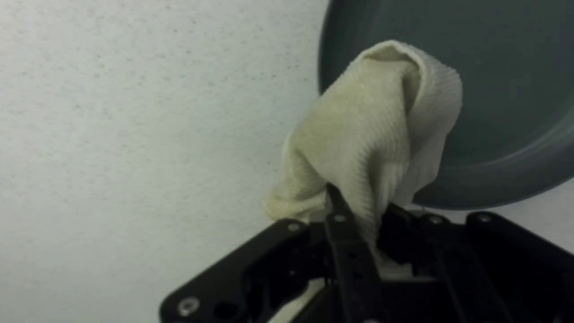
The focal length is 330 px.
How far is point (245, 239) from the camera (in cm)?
36.1
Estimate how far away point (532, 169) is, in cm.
28.9
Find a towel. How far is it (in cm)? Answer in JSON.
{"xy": [363, 146], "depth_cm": 15.2}
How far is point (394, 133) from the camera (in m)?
0.151
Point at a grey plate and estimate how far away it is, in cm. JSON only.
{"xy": [503, 39], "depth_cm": 25.5}
